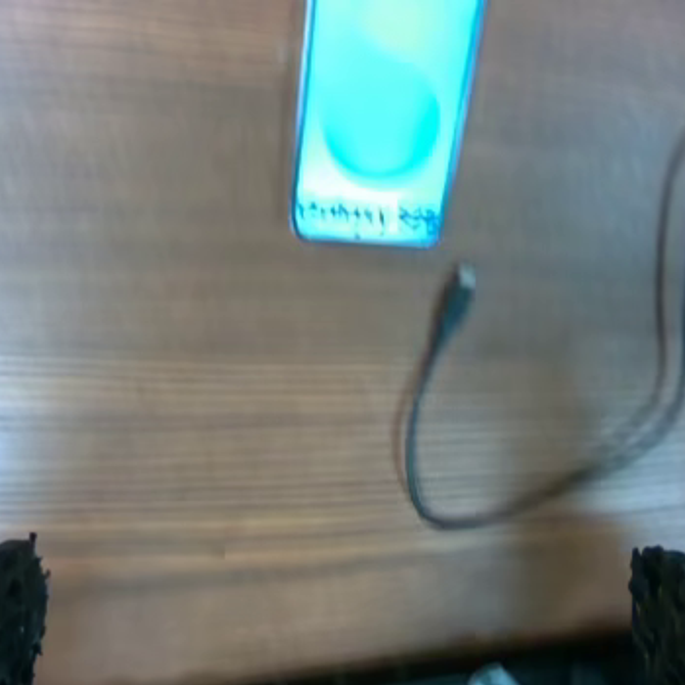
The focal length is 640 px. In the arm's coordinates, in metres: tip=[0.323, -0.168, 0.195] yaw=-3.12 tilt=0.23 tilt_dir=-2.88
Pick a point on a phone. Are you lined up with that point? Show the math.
Phone: pixel (392, 47)
Going straight down, the gripper lands at: (248, 248)
Offset right in the picture ≈ 0.061 m
Offset up in the picture ≈ 0.083 m
Picture right, in the arm's axes = (cos(yaw), sin(yaw)) = (cos(-3.12), sin(-3.12)) = (-1.000, -0.022)
Picture up, in the arm's axes = (-sin(yaw), cos(yaw)) = (0.022, -1.000)
Move = offset right × picture right + offset up × picture up = 0.061 × (-1.000, -0.022) + 0.083 × (0.022, -1.000) = (-0.059, -0.084) m
Target = tip + move = (0.323, -0.168) + (-0.059, -0.084) = (0.264, -0.252) m
Distance to move = √((-0.059)² + (-0.084)²) = 0.103 m
Lined up (within 0.02 m)? 0.103 ≥ 0.02, so no
